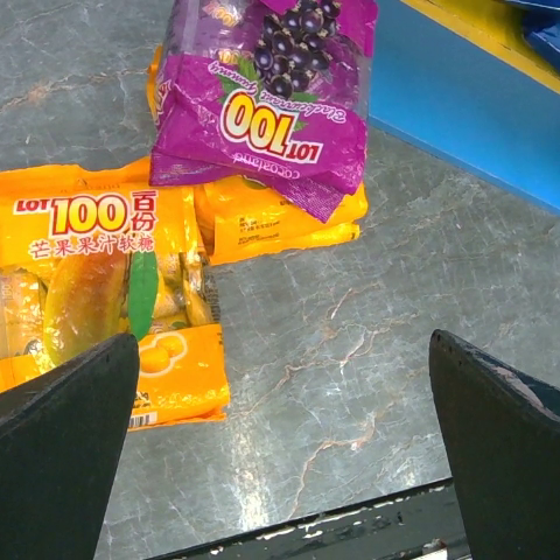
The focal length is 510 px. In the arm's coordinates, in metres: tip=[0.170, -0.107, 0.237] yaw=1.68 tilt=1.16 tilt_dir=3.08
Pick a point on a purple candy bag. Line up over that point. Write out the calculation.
Purple candy bag: pixel (267, 58)
Going straight down, the gripper lands at: (180, 376)
Error right in the picture ≈ 0.033 m
Error up in the picture ≈ 0.185 m
Picture right, in the arm's axes = (cos(yaw), sin(yaw)) = (cos(1.68), sin(1.68)) = (-0.109, 0.994)
Picture up, in the arm's axes = (-sin(yaw), cos(yaw)) = (-0.994, -0.109)
Move = error right × picture right + error up × picture up = 0.033 × (-0.109, 0.994) + 0.185 × (-0.994, -0.109) = (-0.187, 0.013) m
New position = tip + move = (0.170, -0.107) + (-0.187, 0.013) = (-0.017, -0.094) m
Length of the move = √((-0.187)² + 0.013²) = 0.187 m
Lined up to begin with (within 0.02 m)? 0.187 ≥ 0.02, so no
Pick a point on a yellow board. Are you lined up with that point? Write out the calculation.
Yellow board: pixel (488, 22)
Going straight down, the gripper lands at: (180, 376)
Error right in the picture ≈ 0.188 m
Error up in the picture ≈ 0.240 m
Picture right, in the arm's axes = (cos(yaw), sin(yaw)) = (cos(1.68), sin(1.68)) = (-0.109, 0.994)
Picture up, in the arm's axes = (-sin(yaw), cos(yaw)) = (-0.994, -0.109)
Move = error right × picture right + error up × picture up = 0.188 × (-0.109, 0.994) + 0.240 × (-0.994, -0.109) = (-0.259, 0.161) m
New position = tip + move = (0.170, -0.107) + (-0.259, 0.161) = (-0.089, 0.054) m
Length of the move = √((-0.259)² + 0.161²) = 0.305 m
Lined up (within 0.02 m)? 0.305 ≥ 0.02, so no
